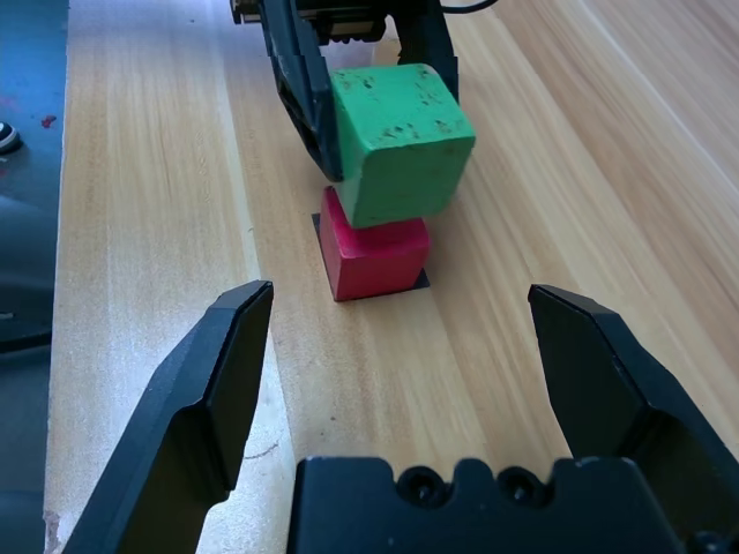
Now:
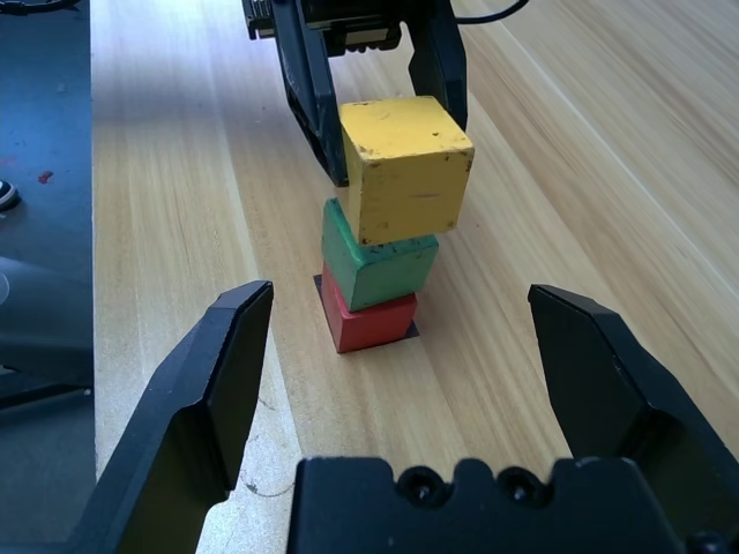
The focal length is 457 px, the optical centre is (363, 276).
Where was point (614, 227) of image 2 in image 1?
[658, 180]
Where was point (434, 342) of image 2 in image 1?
[446, 295]
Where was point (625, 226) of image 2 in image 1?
[670, 179]
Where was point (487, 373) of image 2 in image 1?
[505, 333]
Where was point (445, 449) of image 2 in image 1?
[452, 415]
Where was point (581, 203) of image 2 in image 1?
[621, 151]
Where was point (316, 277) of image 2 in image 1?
[315, 216]
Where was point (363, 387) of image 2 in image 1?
[361, 341]
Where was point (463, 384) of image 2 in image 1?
[477, 344]
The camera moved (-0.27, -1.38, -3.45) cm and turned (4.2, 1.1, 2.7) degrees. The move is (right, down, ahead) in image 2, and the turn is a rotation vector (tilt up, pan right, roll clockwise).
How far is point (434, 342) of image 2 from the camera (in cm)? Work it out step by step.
Match in image 1: (446, 295)
Lens distortion: small
With the camera's turn undone = (446, 295) rotated by (-4.2, -1.1, -2.7) degrees = (439, 325)
Parallax in y = 325 - 342 = -17 px
Pixels from centre = 325 - 276 = 49 px
Depth = (focal length × move down - pixels from centre × move ahead) / parallax = (457 × (-1.38) - 49 × (-3.45)) / (-17) = (-630.66 - (-169.05)) / (-17) = -461.61 / (-17) = 27.2 cm
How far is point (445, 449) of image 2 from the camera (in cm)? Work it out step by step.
Match in image 1: (452, 415)
Lens distortion: small
With the camera's turn undone = (452, 415) rotated by (-4.2, -1.1, -2.7) degrees = (452, 448)
Parallax in x = 452 - 445 = 7 px, too small to triangulate
Depth by eye ≈ 22.9 cm
